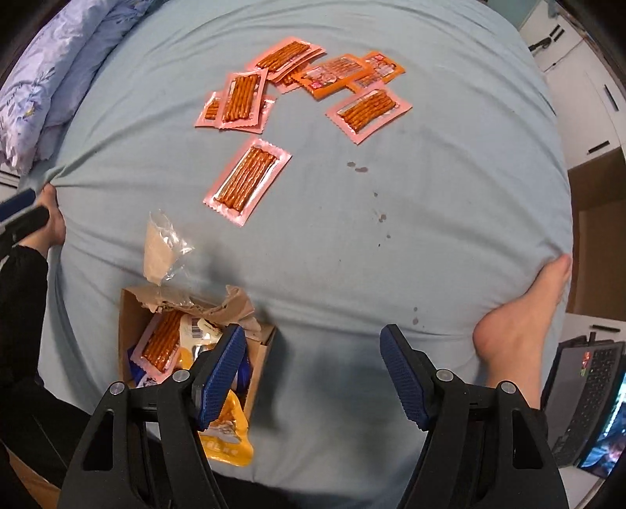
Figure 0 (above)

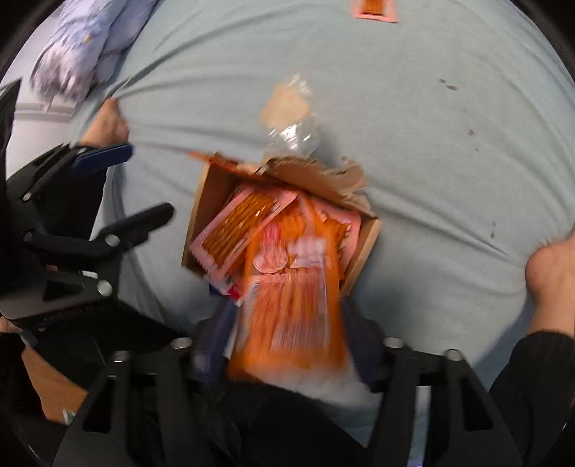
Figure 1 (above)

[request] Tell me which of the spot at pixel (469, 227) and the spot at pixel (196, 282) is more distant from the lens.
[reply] the spot at pixel (196, 282)
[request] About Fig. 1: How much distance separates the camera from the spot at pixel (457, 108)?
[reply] 12 cm
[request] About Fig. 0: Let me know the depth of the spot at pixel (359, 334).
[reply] 25 cm
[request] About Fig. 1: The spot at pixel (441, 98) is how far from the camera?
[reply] 12 cm
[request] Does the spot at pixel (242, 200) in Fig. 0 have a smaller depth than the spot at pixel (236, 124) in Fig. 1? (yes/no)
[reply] no
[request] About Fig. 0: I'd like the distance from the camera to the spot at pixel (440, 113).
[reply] 24 cm
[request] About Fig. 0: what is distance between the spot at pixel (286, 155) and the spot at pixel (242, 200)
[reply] 8 cm
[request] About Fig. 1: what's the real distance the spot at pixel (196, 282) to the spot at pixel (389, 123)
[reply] 26 cm
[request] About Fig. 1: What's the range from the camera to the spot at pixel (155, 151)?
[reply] 28 cm
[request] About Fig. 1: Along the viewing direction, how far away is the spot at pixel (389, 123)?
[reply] 15 cm
